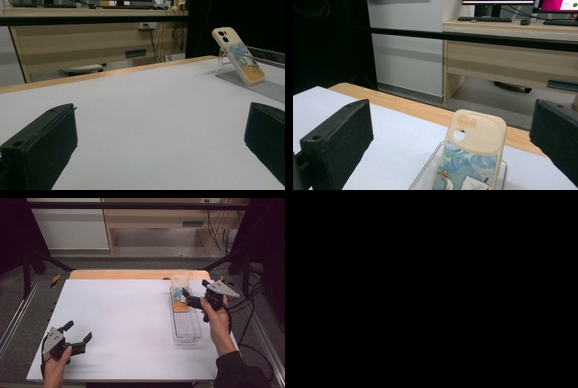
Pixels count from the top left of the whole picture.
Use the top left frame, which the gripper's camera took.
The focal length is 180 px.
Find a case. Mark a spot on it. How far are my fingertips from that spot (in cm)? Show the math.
Where the fingertips would meet: pixel (156, 111), depth ≈ 11.4 cm
Case: pixel (239, 56), depth ≈ 44.6 cm
Ahead = object depth - fingertip depth = 44.6 - 11.4 = 33.2 cm
Right of the fingertips ≈ 23.6 cm
Down from the fingertips ≈ -11.6 cm
Total distance = sqrt(ahead^2 + right^2 + down^2) = sqrt(33.2^2 + 23.6^2 + (-11.6)^2) = 42.4 cm
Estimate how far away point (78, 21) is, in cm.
102.9
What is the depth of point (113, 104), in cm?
33.6
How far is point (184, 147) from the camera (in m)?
0.237
